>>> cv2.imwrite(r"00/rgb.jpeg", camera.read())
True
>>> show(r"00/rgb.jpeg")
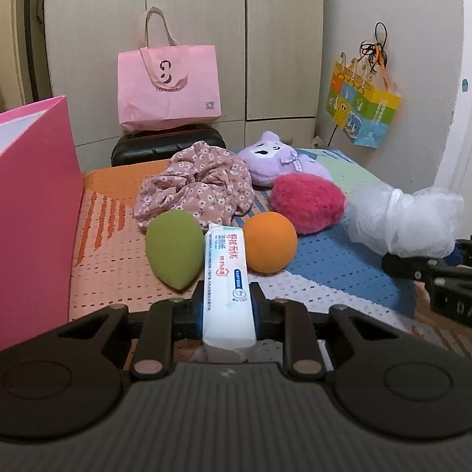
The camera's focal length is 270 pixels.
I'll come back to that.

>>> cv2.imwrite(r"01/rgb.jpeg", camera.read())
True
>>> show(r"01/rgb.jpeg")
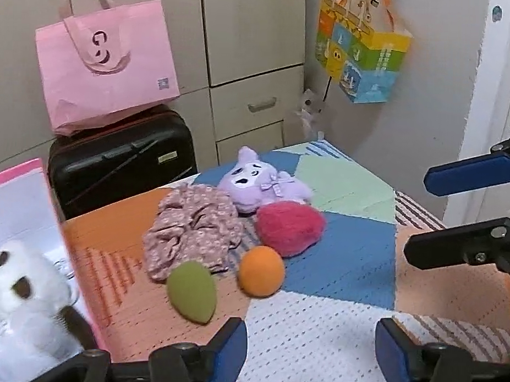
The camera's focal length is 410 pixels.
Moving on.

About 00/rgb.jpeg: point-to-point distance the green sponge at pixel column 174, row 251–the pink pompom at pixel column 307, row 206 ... 10.5 cm
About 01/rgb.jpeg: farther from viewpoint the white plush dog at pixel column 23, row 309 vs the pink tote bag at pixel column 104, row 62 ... The pink tote bag
